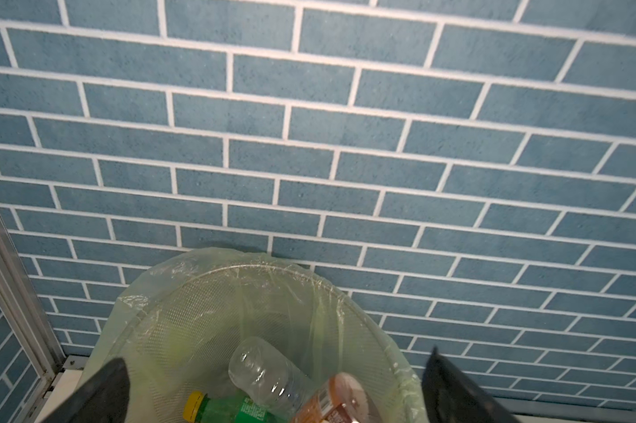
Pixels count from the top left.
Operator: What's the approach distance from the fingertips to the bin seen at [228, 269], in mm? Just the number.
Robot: 221
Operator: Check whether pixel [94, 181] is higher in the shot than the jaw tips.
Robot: yes
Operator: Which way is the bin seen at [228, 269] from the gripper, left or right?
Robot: left
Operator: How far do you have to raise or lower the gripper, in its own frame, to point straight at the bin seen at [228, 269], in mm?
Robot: 146 down
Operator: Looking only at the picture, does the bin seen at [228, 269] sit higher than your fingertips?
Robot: yes
